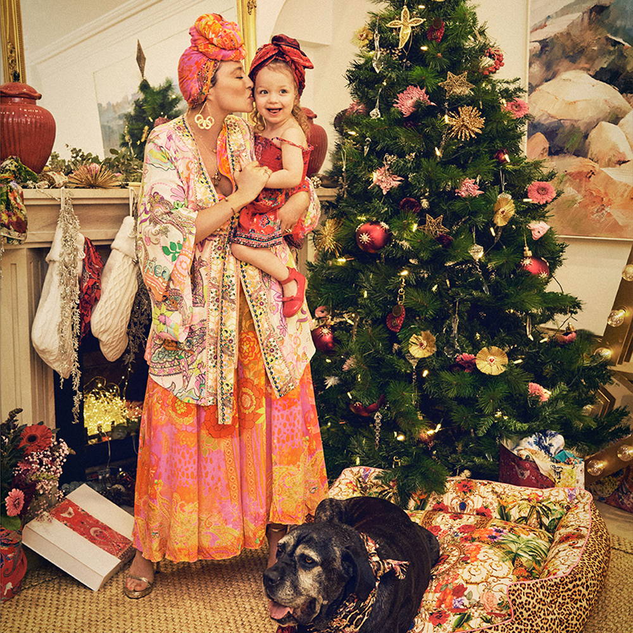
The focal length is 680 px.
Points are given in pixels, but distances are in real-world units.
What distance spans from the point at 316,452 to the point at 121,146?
157 cm

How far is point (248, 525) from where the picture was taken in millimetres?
2219

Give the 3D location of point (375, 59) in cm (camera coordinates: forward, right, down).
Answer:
(250, 22, -95)

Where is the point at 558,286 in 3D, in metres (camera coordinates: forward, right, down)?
(3.47, 1.24, -0.15)

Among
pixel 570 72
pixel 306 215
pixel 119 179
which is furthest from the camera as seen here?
pixel 570 72

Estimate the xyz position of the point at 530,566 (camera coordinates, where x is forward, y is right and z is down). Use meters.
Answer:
(2.01, 0.64, 0.74)

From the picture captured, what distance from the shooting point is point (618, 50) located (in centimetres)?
297

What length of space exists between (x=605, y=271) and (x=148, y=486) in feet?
7.63

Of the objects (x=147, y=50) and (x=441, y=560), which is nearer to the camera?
(x=441, y=560)

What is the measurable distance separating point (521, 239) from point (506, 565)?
1177mm

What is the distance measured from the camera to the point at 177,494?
82.7 inches

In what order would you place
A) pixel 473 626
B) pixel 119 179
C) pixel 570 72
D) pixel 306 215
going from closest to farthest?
pixel 473 626 < pixel 306 215 < pixel 119 179 < pixel 570 72

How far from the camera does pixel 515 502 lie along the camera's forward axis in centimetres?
229

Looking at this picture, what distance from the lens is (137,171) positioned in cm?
278

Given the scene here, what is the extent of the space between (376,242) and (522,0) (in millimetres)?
1766

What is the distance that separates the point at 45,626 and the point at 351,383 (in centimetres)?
135

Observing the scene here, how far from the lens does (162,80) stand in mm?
2979

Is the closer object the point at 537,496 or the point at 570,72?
the point at 537,496

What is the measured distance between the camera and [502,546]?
2.04 meters

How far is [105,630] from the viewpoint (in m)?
2.07

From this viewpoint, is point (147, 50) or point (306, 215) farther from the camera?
point (147, 50)

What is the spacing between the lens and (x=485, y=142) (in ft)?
8.04

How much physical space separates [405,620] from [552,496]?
2.73 feet
